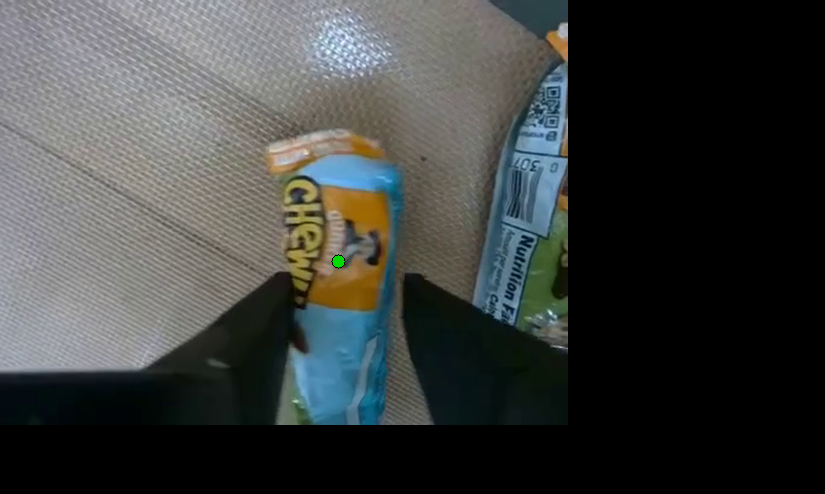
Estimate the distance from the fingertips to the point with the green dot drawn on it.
2.1 cm
